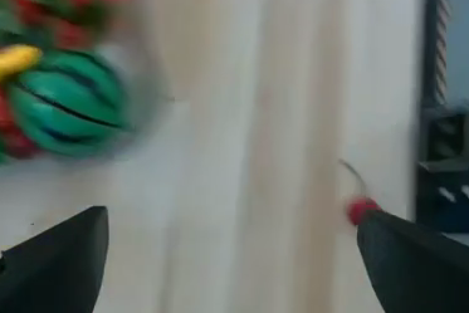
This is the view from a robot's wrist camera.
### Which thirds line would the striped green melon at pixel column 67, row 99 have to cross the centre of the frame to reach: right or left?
Right

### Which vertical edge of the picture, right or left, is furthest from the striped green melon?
Right

